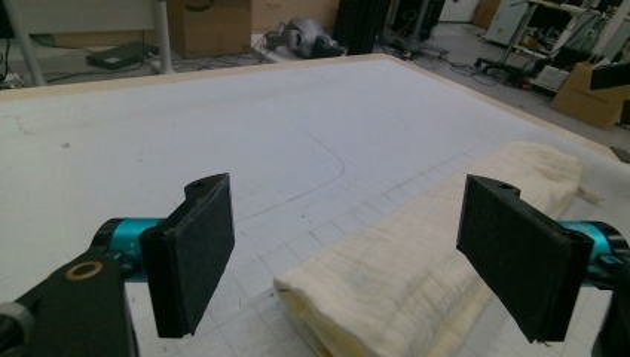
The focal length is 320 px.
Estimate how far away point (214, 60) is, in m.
2.249
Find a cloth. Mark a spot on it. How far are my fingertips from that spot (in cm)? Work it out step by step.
Where the fingertips would meet: pixel (342, 199), depth ≈ 11.4 cm
Cloth: pixel (388, 295), depth ≈ 14.5 cm
Ahead = object depth − fingertip depth = 14.5 − 11.4 = 3.1 cm
Right of the fingertips ≈ 2.3 cm
Down from the fingertips ≈ 4.5 cm
Distance = √(ahead² + right² + down²) = √(3.1² + 2.3² + 4.5²) = 5.9 cm
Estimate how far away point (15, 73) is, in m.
1.534
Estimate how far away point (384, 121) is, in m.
0.375
